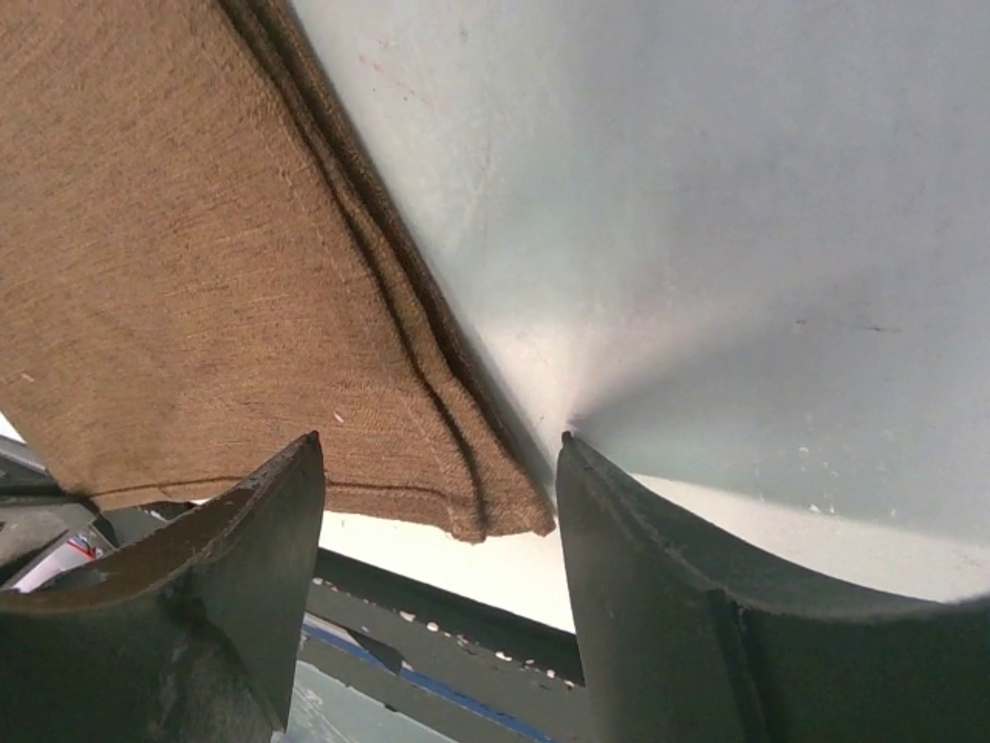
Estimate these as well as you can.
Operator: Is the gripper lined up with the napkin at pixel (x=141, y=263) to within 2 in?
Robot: no
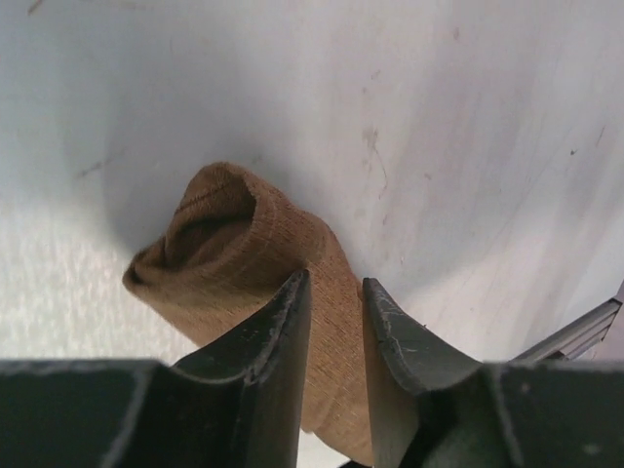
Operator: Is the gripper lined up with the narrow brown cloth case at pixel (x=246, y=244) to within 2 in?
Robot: yes
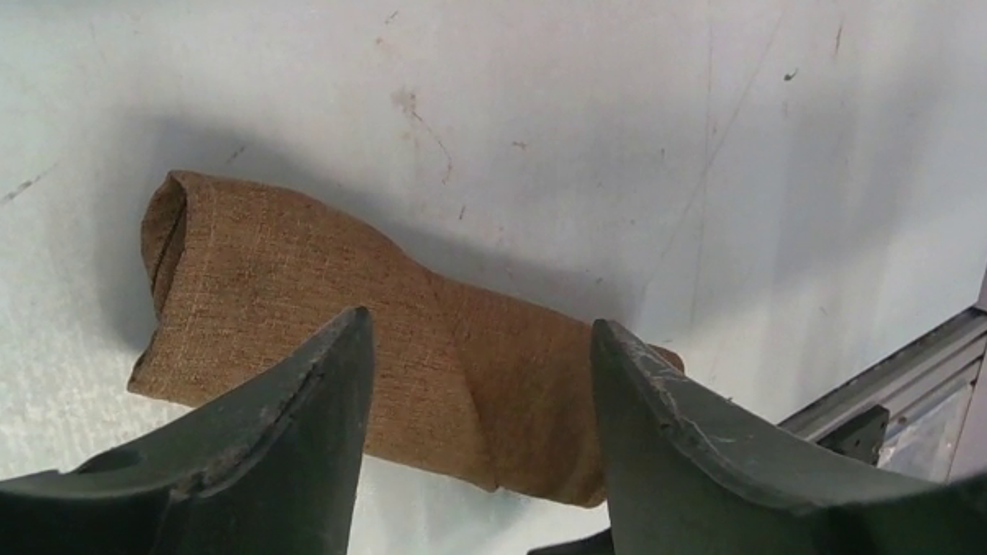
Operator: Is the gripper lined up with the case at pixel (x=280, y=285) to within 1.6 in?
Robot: no
